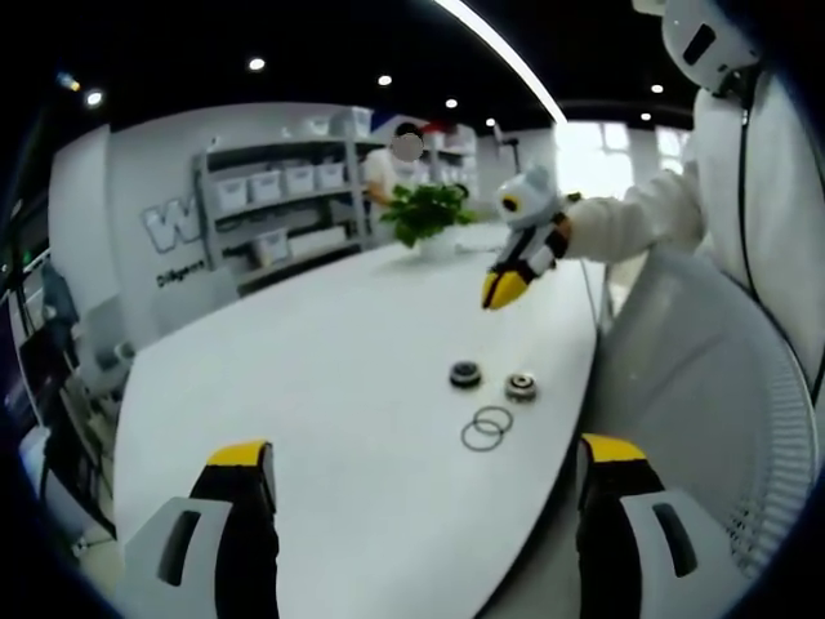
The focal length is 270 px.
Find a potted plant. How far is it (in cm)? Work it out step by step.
Position in the image: (428, 212)
Edge pixels: (380, 220), (475, 220)
Span in the image = 475 − 380 = 95 px
Actual span ≈ 33.9 cm
Depth = focal length × actual span ÷ span in the image = 270 × 33.9 ÷ 95 = 96.3 cm
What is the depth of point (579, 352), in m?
0.364
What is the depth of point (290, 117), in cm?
223.1
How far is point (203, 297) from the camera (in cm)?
98.4
